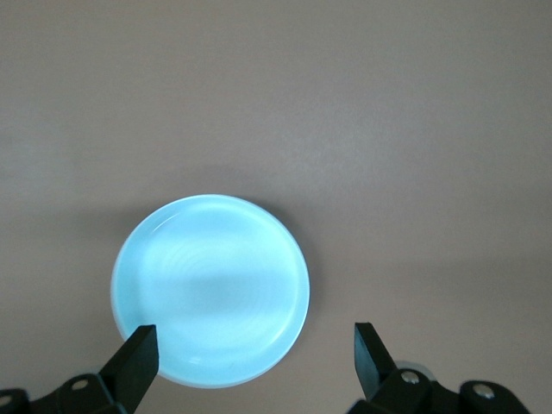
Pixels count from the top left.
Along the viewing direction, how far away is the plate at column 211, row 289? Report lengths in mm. Approximately 330 millimeters
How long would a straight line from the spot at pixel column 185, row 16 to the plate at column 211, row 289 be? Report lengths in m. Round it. Approximately 0.26 meters
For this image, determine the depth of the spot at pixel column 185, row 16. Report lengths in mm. Approximately 310 millimeters
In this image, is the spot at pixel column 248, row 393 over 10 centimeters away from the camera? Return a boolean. True
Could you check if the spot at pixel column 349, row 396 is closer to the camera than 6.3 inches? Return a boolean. False
